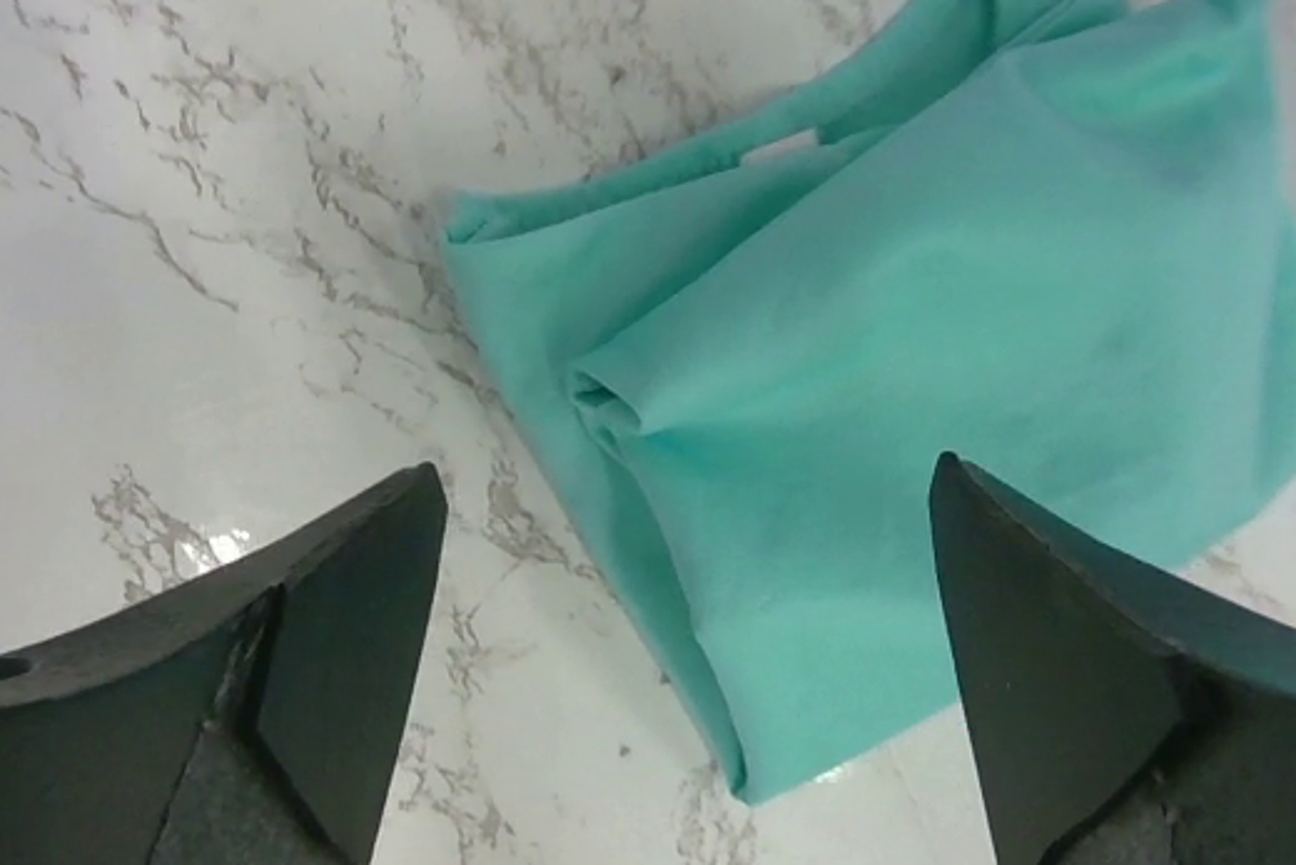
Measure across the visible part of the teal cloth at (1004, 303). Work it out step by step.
Actual size ≈ 20.8 cm
Edges: (574, 518), (1277, 168)
Size in the image = √((1277 − 574)² + (518 − 168)²) = 785 px
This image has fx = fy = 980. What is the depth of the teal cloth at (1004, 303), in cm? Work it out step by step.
Distance = focal length × actual size / size in the image = 980 × 20.8 / 785 = 26.0 cm
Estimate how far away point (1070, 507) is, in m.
0.250
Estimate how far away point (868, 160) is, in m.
0.244
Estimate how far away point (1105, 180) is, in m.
0.239
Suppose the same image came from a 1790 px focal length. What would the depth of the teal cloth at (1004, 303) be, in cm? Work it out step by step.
Distance = focal length × actual size / size in the image = 1790 × 20.8 / 785 = 47.4 cm
